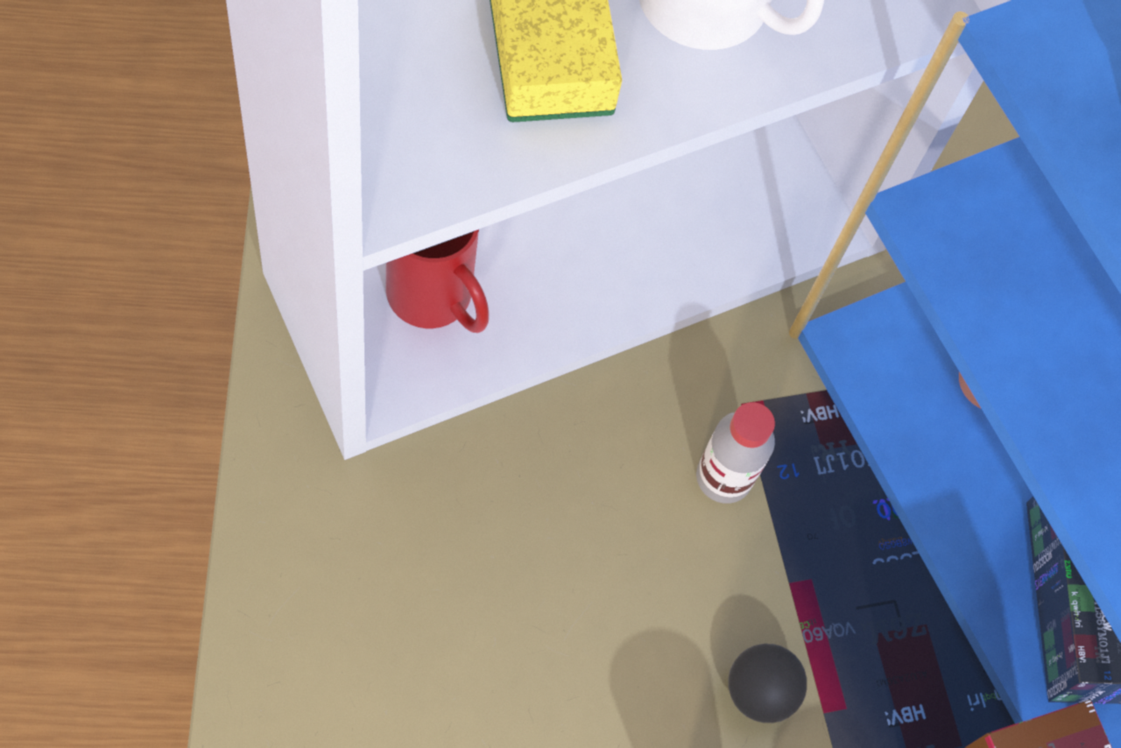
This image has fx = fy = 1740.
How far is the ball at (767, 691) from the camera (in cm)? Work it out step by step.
Physical size ≈ 5.5 cm
Opposite edges: (767, 644), (767, 723)
Size in pixels = 723 - 644 = 79 px
Depth = focal length · physical size / size in pixels = 1740 · 5.5 / 79 = 121.1 cm
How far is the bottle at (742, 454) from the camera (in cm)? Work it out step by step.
Physical size ≈ 4.3 cm
Opposite edges: (711, 437), (763, 466)
Size in pixels = √((763 - 711)² + (466 - 437)²) = 60 px
Depth = focal length · physical size / size in pixels = 1740 · 4.3 / 60 = 124.7 cm
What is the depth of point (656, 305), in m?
1.374
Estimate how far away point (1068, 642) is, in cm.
124.5
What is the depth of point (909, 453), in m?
1.347
